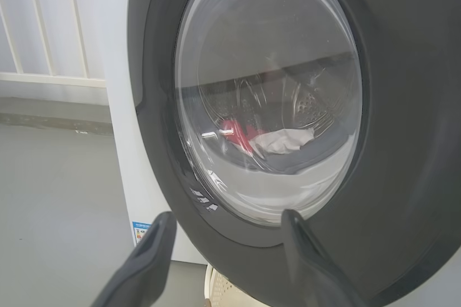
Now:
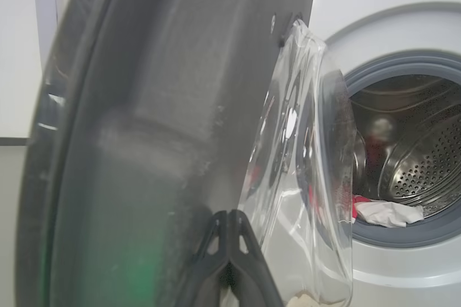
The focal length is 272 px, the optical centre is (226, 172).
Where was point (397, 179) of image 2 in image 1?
[297, 110]
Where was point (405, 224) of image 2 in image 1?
[298, 147]
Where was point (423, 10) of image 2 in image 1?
out of view
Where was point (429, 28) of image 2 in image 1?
out of view
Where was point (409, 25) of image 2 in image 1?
out of view
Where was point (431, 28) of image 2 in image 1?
out of view
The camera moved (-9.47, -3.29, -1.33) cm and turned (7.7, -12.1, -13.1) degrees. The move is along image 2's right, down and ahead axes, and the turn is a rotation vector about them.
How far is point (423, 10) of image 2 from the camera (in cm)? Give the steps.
In image 1: out of view, so can't triangulate
Depth ≈ 36.4 cm
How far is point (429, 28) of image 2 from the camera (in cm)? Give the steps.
In image 1: out of view, so can't triangulate
Depth ≈ 37.1 cm
